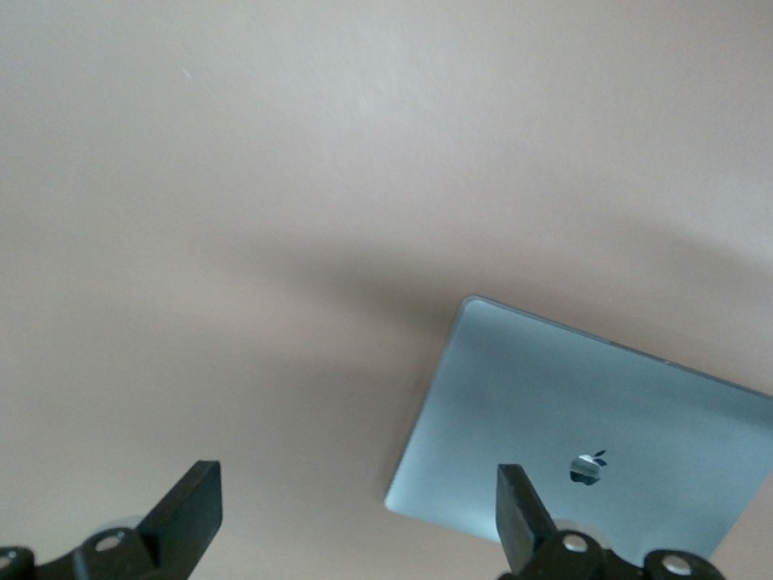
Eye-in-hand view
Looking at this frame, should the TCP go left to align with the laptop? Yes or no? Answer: No.
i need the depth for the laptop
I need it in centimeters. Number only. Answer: 40.1
